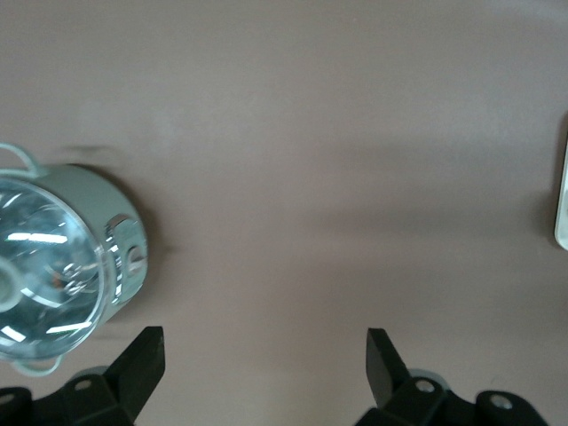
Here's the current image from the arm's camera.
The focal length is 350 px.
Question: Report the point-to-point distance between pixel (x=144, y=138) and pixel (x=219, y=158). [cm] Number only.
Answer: 11.7

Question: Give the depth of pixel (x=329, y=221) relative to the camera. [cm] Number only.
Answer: 53.7

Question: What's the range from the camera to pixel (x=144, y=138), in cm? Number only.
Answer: 51.4

